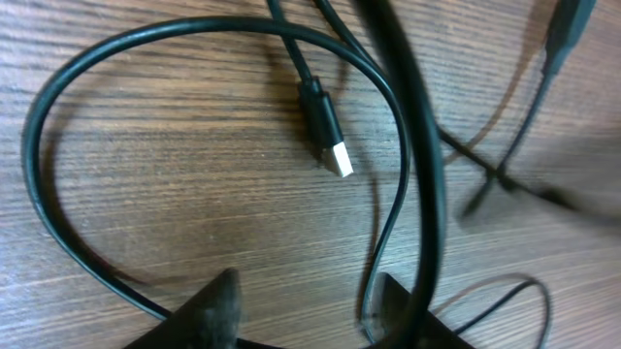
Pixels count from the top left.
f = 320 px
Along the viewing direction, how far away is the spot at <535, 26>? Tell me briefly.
Maybe 14.5 cm.
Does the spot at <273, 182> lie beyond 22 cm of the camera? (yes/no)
no
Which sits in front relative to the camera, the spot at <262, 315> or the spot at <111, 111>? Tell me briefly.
The spot at <111, 111> is closest.
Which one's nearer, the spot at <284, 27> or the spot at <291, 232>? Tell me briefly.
The nearer one is the spot at <284, 27>.
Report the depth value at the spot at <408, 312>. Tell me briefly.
6.8 cm or so.
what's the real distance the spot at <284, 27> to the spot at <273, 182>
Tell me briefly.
That's roughly 5.2 cm.
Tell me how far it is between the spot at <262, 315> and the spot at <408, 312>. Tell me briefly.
They're about 8.1 cm apart.
